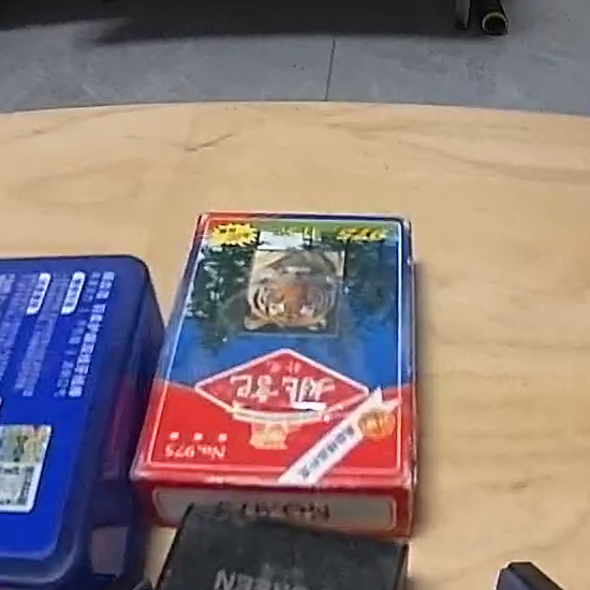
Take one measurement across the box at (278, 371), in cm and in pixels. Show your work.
Actual size: about 5.6 cm
Edge pixels: (160, 365), (415, 378)
Apparent size = sqrt((415 - 160)^2 + (378 - 365)^2) = 255 px
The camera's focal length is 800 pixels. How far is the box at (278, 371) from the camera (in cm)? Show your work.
Distance = focal length * actual size / apparent size = 800 * 5.6 / 255 = 17.6 cm
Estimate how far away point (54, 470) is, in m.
0.144
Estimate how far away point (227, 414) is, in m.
0.167
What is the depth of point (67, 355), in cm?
16.1
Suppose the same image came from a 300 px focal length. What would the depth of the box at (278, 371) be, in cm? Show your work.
Distance = focal length * actual size / apparent size = 300 * 5.6 / 255 = 6.6 cm
